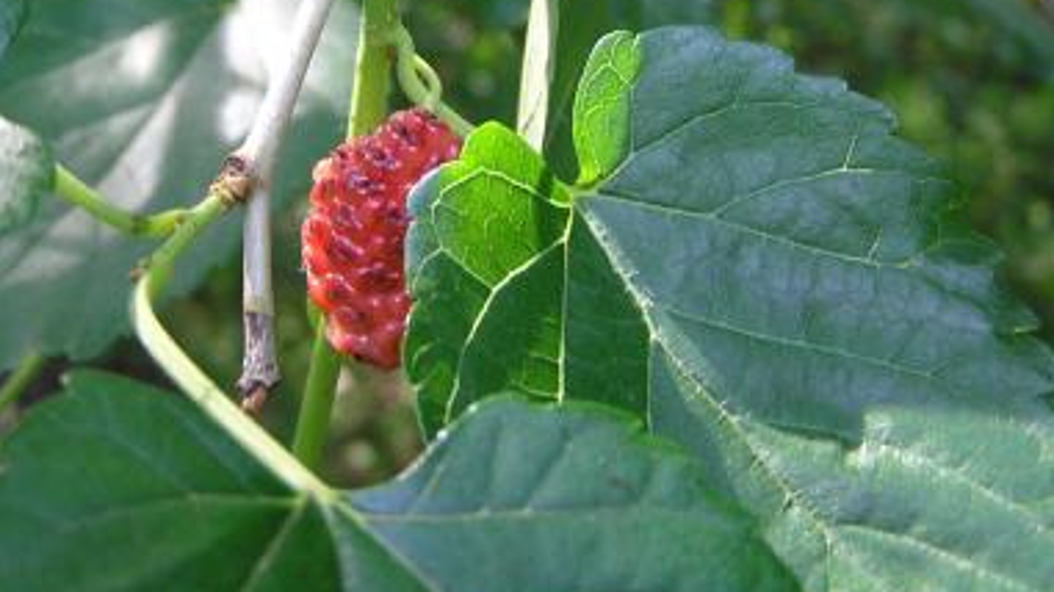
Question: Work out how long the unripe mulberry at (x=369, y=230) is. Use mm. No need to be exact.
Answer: 21 mm

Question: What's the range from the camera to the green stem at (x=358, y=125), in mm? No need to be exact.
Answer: 249 mm

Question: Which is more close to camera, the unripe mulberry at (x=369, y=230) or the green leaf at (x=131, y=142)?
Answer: the unripe mulberry

